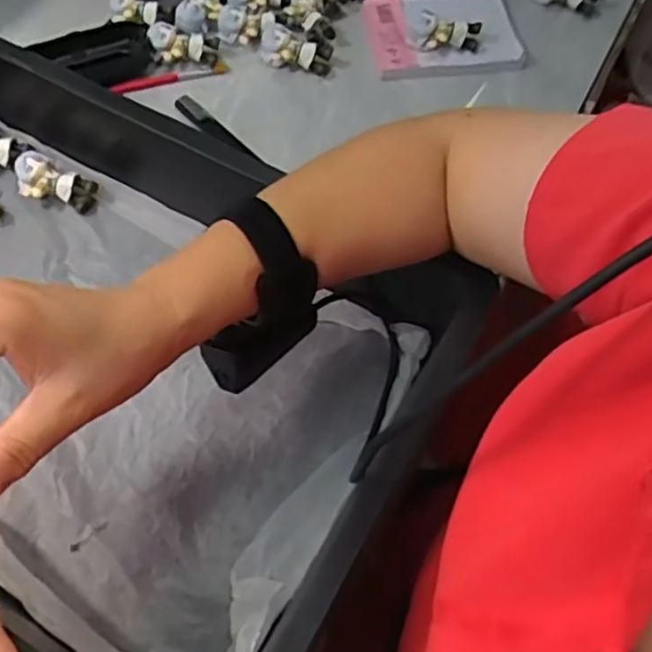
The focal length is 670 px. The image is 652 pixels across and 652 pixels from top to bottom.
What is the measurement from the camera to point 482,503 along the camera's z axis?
27.9cm

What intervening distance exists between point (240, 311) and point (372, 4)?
15.13 inches

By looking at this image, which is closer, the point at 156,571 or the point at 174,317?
the point at 174,317

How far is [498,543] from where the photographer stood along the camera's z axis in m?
0.271

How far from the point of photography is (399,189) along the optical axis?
0.357m

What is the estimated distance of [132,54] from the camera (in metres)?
0.571

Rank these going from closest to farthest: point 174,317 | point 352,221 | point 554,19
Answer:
point 174,317 < point 352,221 < point 554,19

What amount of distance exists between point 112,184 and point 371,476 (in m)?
0.314

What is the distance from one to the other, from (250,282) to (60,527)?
0.187 meters

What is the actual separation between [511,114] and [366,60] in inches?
9.79

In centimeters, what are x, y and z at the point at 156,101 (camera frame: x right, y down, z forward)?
(-14.2, -18.7, 55.7)

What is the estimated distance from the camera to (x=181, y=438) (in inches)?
16.72

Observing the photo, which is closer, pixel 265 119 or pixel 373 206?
pixel 373 206

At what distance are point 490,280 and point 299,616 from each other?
0.214 metres

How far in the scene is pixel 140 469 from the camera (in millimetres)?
415

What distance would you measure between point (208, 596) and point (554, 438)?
0.222m

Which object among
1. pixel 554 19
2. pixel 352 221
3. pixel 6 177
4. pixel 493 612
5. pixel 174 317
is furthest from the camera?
pixel 554 19

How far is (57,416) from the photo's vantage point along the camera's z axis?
26.5 cm

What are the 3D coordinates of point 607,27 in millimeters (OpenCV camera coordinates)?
(243, -258, 594)

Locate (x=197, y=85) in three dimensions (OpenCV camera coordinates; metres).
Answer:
(-0.110, -0.205, 0.571)

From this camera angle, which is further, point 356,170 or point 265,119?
point 265,119

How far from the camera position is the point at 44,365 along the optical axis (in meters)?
0.265

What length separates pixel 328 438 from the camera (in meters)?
0.433
